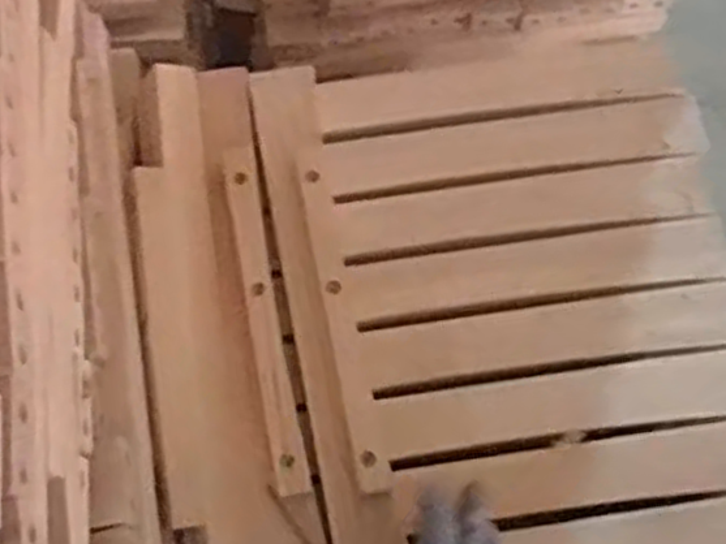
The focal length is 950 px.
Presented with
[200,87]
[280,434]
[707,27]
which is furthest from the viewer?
[707,27]

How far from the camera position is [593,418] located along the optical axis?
2.080ft

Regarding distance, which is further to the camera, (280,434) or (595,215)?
(595,215)

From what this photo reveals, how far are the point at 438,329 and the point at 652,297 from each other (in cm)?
14.9

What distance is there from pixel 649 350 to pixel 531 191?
5.35 inches

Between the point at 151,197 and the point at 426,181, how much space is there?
19.1 cm

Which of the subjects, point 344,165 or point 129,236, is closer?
point 129,236

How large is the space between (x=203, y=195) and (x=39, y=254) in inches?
7.92

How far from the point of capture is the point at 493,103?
706 mm

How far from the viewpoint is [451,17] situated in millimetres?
896

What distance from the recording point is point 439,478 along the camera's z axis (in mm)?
590

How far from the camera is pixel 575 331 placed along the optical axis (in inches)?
25.54

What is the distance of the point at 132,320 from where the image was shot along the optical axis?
0.577m

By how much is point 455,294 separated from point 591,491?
15.8 cm

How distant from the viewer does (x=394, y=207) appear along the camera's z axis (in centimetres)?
65.9

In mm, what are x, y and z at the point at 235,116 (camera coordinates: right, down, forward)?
(-88, -107, 650)

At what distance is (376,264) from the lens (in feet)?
2.096

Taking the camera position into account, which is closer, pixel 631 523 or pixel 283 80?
pixel 631 523

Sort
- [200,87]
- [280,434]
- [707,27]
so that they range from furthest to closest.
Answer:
1. [707,27]
2. [200,87]
3. [280,434]

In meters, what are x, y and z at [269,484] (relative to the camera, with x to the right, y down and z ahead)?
(-0.057, 0.130, 0.580)

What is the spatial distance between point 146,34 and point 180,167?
203mm

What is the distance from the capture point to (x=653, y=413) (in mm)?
641

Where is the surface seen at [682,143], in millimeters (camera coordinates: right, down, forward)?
(231, -93, 698)
